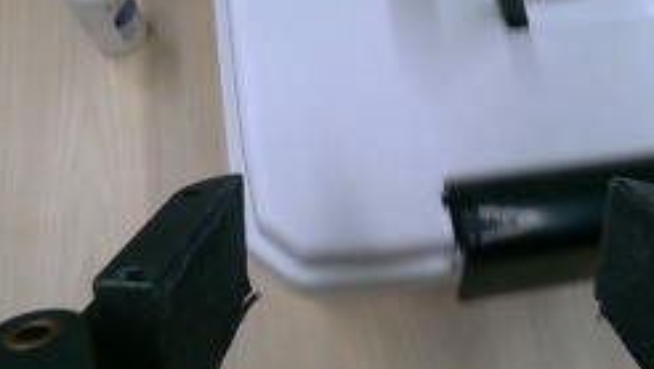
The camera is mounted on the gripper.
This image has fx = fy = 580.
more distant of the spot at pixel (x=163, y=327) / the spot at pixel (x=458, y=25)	The spot at pixel (x=458, y=25)
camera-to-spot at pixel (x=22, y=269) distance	11.6 inches
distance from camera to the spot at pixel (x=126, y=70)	12.9 inches
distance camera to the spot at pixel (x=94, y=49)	13.1 inches
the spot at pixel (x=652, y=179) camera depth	6.1 inches
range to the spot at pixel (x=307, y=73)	6.5 inches
